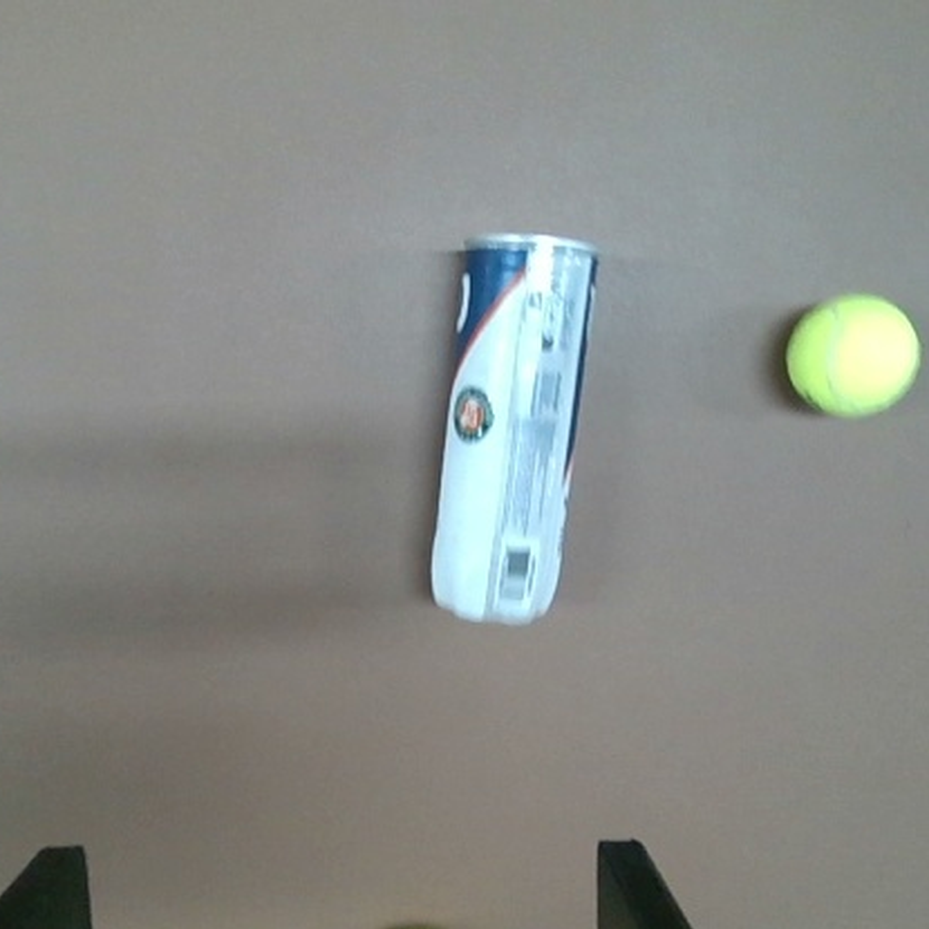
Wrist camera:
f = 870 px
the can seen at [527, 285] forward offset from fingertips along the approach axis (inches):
11.8
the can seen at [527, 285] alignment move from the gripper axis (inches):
right 3.1, then up 6.2
